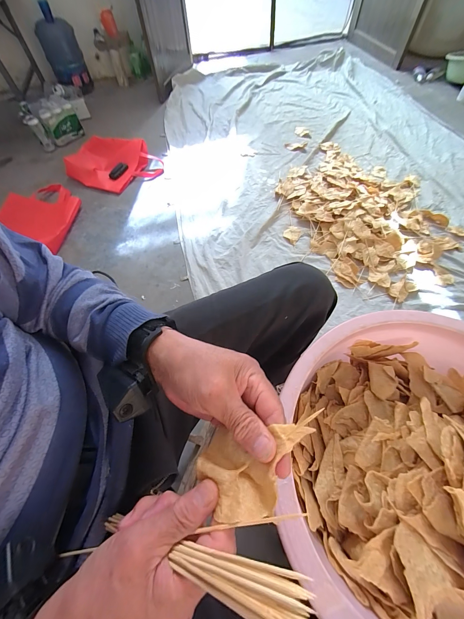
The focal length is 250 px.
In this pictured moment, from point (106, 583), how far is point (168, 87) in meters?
2.084

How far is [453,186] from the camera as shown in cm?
111.9

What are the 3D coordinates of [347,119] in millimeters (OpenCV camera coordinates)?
(655, -1074, 1427)

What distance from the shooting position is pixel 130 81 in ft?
5.145

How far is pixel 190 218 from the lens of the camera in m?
1.077

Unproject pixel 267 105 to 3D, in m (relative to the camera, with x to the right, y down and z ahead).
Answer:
(0.216, -1.244, 1.536)

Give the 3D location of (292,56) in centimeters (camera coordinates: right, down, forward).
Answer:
(41.0, -171.9, 171.1)

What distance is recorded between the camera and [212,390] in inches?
7.82

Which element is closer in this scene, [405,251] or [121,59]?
[405,251]

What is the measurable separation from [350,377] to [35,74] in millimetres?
2241

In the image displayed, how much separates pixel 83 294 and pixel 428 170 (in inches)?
60.85

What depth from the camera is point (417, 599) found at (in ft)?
0.825

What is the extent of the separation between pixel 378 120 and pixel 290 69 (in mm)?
756

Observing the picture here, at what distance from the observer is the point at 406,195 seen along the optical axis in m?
1.089

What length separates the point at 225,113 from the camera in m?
1.477

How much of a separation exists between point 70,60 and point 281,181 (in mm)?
1393

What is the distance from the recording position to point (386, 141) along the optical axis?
4.295 ft

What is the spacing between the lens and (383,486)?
31.7 cm

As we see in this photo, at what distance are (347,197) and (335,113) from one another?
2.660 feet

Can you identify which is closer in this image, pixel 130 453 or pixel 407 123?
pixel 130 453

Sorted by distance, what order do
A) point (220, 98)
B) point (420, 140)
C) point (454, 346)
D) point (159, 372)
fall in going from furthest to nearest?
point (220, 98), point (420, 140), point (454, 346), point (159, 372)

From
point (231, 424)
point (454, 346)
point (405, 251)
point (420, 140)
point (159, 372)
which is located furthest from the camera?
point (420, 140)
